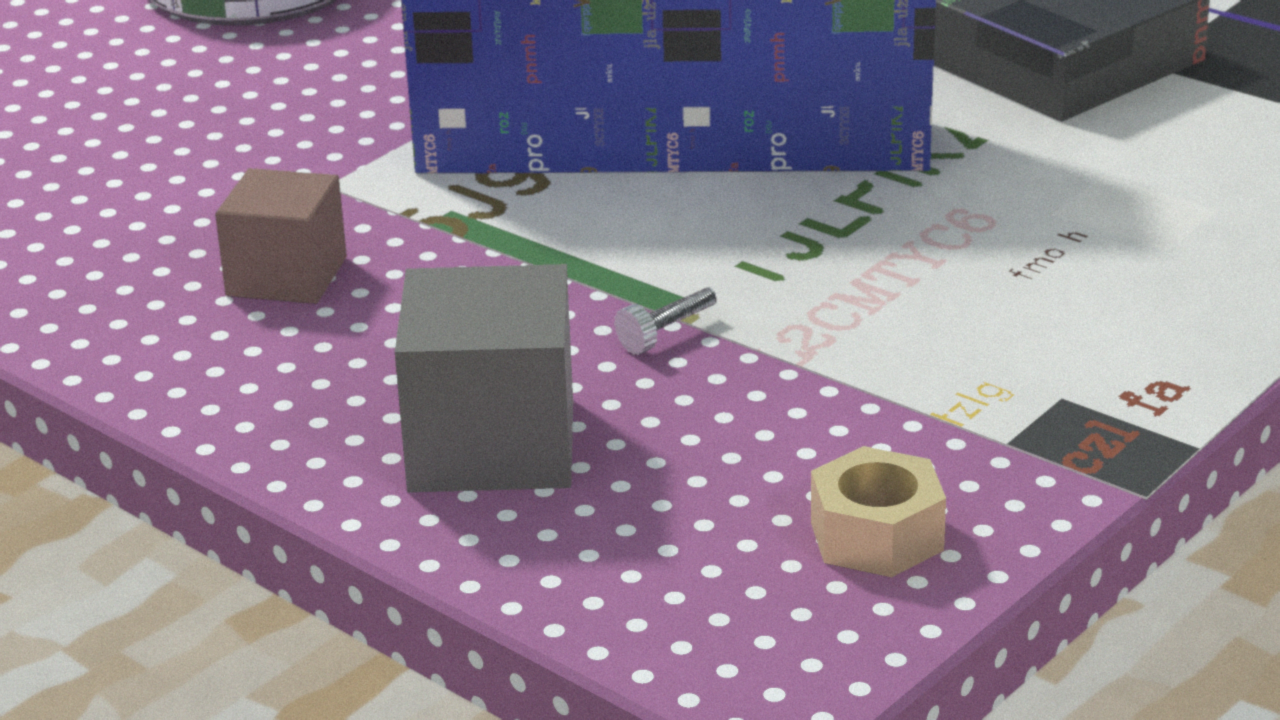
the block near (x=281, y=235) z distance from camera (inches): 31.7
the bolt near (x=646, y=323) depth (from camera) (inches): 30.5
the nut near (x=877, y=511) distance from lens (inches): 26.9
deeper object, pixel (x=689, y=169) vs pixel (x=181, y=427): pixel (x=689, y=169)
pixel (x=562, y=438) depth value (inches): 28.3
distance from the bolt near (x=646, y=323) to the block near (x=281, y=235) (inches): 4.6
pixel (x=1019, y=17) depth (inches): 36.2
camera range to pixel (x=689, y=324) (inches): 31.4
